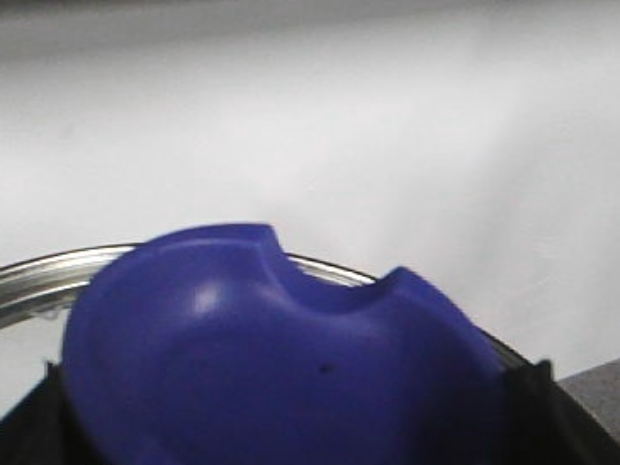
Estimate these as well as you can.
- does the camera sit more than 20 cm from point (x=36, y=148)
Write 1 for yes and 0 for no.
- 1
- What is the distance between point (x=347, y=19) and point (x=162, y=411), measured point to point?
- 27.3 cm
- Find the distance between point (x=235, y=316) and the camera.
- About 13.2 cm from the camera.
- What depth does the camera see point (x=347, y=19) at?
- I'd estimate 36.1 cm.
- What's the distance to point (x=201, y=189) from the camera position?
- 36.5 cm, roughly.
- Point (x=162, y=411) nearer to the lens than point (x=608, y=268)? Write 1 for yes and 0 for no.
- 1
